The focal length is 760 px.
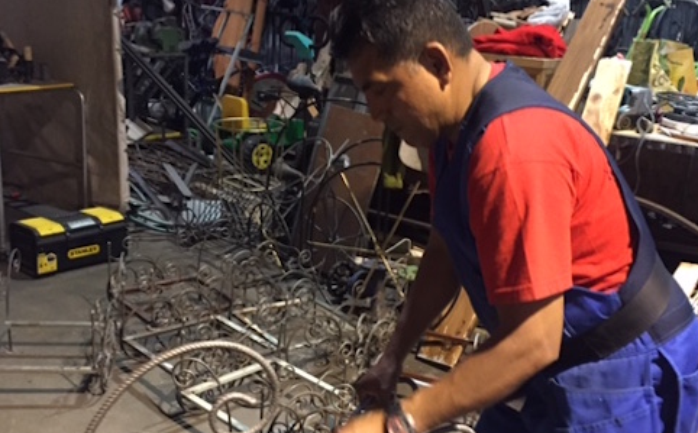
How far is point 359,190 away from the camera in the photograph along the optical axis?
3.71 m

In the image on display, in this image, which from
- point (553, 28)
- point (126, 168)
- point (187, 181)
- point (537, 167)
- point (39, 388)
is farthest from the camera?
point (187, 181)

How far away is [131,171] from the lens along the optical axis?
4.96 m

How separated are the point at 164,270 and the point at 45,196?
1335 mm

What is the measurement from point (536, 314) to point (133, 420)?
1840mm

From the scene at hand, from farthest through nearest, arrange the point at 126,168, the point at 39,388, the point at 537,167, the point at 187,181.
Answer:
the point at 187,181 > the point at 126,168 > the point at 39,388 > the point at 537,167

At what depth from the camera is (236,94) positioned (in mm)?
6694

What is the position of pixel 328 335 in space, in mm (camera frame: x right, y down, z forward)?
(-83, 472, 3042)

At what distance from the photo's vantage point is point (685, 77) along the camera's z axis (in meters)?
4.04

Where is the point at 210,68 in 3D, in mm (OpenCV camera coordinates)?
(-1277, -1367, 7176)

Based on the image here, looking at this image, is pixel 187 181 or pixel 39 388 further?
pixel 187 181

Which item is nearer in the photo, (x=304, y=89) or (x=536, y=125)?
(x=536, y=125)

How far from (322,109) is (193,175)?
109 centimetres

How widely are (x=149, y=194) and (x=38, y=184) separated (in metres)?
0.63

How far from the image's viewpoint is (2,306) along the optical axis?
328 cm

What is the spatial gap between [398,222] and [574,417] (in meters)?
2.26

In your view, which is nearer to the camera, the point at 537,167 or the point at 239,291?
the point at 537,167

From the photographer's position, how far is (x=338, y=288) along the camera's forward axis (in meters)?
3.44

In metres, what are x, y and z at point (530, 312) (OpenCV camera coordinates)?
(0.24, 0.13, 1.01)

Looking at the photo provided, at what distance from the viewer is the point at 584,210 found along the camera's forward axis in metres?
1.09

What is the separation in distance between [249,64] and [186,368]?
461cm

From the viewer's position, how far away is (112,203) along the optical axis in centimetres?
415

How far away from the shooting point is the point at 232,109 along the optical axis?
567 centimetres
